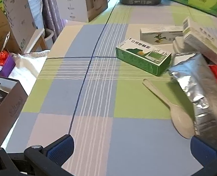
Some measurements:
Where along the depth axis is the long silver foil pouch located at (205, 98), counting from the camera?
0.246 m
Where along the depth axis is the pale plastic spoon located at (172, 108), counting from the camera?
0.303 m
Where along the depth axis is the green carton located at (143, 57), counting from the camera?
0.369 m
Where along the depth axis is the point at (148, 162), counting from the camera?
0.243 m
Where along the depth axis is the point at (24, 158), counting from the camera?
0.087 m
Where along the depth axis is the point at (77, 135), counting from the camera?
0.290 m
